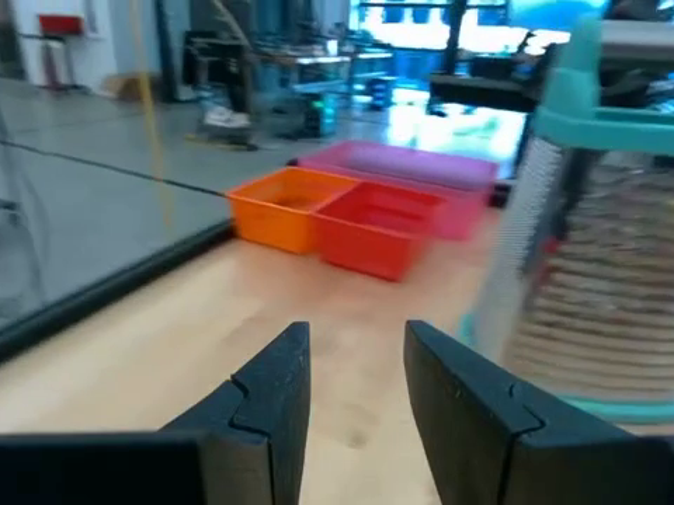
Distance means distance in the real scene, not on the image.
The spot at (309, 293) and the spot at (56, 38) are 511 centimeters apart.
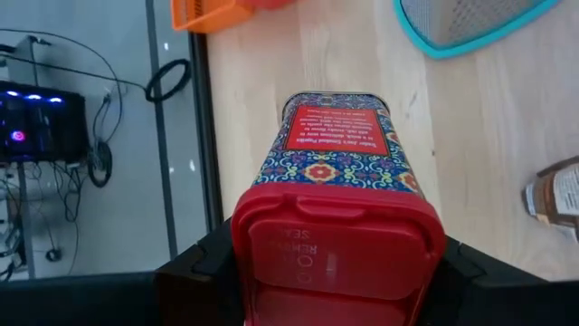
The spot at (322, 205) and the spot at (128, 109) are 211 centimeters apart.
